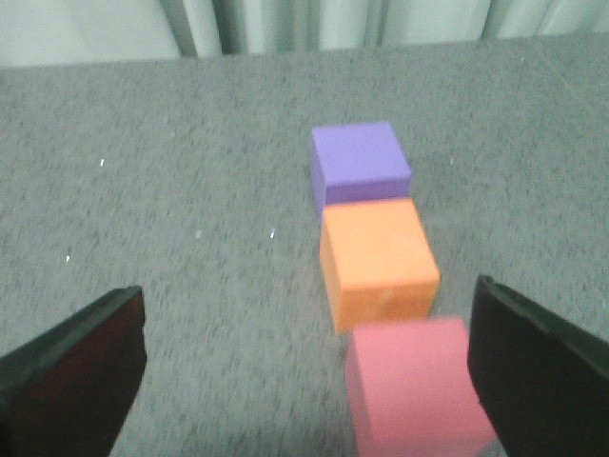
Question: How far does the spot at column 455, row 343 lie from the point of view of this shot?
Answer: 9.4 in

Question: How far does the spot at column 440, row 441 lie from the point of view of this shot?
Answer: 8.4 in

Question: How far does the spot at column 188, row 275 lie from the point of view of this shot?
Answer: 13.2 in

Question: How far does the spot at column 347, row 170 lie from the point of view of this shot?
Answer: 12.7 in

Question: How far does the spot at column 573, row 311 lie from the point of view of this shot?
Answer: 12.5 in

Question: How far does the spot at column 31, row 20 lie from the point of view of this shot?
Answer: 18.7 in

